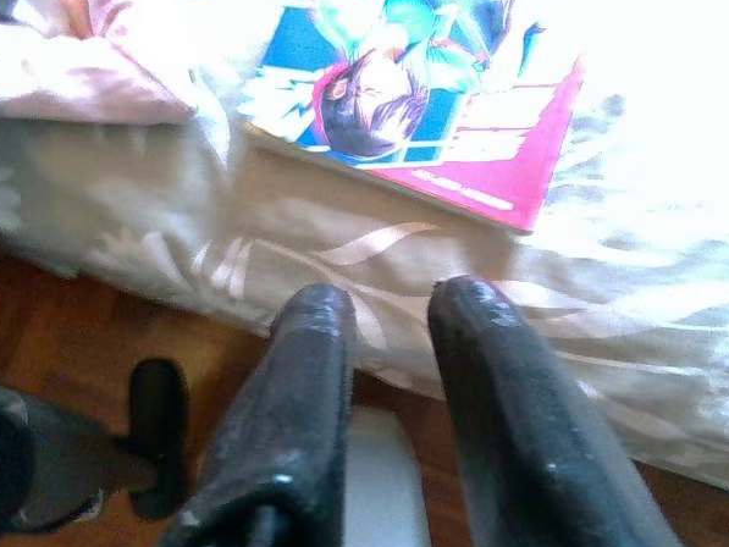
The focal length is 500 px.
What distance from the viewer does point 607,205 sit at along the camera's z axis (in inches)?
10.49

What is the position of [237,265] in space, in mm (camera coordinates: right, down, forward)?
(-78, -5, 300)

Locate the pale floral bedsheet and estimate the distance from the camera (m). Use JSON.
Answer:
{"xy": [666, 316], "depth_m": 0.278}

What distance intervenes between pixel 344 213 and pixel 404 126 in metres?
0.06

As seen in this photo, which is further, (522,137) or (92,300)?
(92,300)

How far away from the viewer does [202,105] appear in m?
0.26

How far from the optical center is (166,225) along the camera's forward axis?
292 mm

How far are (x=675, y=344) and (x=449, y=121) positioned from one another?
187 mm

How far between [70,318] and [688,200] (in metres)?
0.74

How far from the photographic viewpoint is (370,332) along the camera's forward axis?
27.7 centimetres

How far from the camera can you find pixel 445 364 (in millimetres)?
87

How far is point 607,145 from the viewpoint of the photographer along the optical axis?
26.7 centimetres

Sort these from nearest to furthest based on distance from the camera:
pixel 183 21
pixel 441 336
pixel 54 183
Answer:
1. pixel 441 336
2. pixel 183 21
3. pixel 54 183

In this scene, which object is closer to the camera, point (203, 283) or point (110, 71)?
point (110, 71)

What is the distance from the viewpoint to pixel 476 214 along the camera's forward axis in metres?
0.26

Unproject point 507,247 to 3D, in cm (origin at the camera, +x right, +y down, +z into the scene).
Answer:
(8.0, -1.5, 27.2)

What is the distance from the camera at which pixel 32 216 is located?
307 millimetres

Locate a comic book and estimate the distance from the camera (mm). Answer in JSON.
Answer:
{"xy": [409, 108], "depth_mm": 251}

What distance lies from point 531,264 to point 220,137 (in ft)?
0.61
